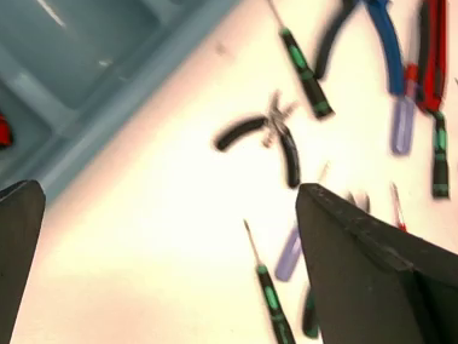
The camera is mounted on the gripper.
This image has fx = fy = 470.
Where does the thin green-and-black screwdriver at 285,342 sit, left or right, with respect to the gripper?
Confirmed: right.
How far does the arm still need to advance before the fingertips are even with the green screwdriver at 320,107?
Roughly 24.3 cm.
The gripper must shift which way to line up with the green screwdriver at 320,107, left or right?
Pretty sure it's right.
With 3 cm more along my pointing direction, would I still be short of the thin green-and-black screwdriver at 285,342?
Yes.
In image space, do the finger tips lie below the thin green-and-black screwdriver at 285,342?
No.
